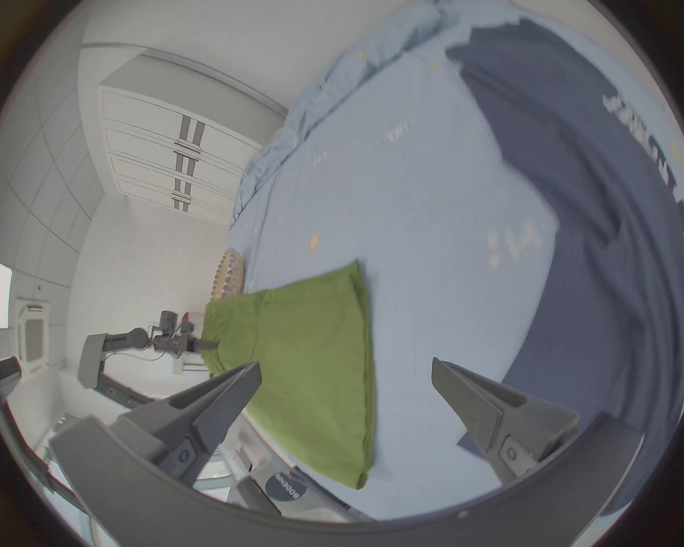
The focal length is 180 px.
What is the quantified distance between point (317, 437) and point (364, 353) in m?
0.16

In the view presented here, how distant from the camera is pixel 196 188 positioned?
4.991 ft

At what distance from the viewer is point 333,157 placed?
14.89 inches

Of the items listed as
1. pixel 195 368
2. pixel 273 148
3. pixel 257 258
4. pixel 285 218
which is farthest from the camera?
pixel 195 368

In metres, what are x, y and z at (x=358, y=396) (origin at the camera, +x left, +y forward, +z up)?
(-0.021, 0.195, -0.145)

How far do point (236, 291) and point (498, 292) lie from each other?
0.68 meters

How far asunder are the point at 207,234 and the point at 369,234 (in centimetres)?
292.3

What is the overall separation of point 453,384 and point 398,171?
10.29 inches

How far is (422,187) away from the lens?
20.4 centimetres

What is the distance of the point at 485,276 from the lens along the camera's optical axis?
0.455ft

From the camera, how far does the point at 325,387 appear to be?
8.99 inches

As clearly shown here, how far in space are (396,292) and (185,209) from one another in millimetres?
2751

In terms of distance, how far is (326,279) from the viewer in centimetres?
28.9

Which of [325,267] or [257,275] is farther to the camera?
[257,275]

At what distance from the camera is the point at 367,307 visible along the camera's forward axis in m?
0.22

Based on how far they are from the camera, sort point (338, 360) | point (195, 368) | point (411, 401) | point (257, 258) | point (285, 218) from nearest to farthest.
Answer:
point (411, 401)
point (338, 360)
point (285, 218)
point (257, 258)
point (195, 368)

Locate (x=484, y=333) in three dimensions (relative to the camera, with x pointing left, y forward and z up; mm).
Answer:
(-122, 129, -50)

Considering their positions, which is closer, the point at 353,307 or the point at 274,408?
the point at 353,307

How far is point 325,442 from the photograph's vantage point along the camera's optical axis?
7.98 inches

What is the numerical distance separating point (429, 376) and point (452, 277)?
0.319ft

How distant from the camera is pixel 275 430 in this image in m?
0.27

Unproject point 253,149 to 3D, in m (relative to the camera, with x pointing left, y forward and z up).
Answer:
(0.678, 1.177, 0.963)

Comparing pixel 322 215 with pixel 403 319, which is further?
pixel 322 215
